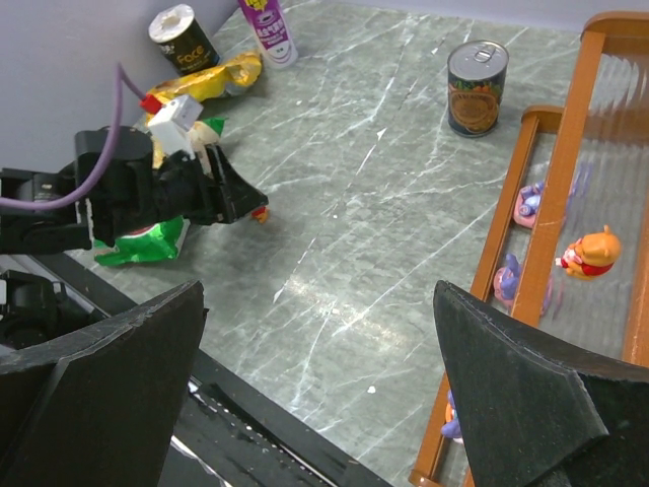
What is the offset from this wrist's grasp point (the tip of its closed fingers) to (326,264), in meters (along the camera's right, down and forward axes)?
(-0.004, 0.013, 0.402)

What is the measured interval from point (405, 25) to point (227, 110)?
0.368 meters

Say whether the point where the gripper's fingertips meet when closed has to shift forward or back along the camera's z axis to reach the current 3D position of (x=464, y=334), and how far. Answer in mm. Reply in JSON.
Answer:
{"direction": "back", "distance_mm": 36}

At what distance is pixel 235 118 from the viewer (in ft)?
2.423

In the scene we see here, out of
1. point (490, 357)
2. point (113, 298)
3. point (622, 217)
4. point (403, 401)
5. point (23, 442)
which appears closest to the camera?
point (23, 442)

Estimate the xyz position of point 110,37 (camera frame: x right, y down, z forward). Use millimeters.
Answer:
(-421, -388, 746)

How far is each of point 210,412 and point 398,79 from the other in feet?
1.925

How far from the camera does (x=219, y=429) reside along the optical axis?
1.590 ft

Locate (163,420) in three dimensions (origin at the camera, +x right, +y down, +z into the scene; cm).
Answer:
(-4.9, 5.2, 11.4)

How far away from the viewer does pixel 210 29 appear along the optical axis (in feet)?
3.003

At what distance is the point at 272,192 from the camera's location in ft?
2.084

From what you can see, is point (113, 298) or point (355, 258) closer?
point (355, 258)

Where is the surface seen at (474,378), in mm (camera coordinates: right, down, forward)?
(38, 37, 106)

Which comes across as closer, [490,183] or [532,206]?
[532,206]

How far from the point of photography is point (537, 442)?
72mm

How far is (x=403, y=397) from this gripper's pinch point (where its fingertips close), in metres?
0.350

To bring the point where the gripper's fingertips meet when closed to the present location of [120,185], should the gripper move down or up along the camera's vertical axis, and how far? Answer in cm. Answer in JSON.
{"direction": "up", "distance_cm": 7.5}

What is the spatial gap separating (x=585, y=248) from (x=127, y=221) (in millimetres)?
428

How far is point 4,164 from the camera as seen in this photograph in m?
0.678

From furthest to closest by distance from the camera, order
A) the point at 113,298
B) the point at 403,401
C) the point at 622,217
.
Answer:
the point at 113,298 → the point at 622,217 → the point at 403,401

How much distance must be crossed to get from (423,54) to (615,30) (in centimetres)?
33.5

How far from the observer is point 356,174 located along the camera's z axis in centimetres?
60.9

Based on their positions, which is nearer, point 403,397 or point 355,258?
point 403,397

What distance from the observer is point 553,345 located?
0.085 m

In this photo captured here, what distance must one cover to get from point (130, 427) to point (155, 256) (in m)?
0.523

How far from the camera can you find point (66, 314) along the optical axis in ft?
1.783

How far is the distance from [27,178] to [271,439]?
38.2 cm
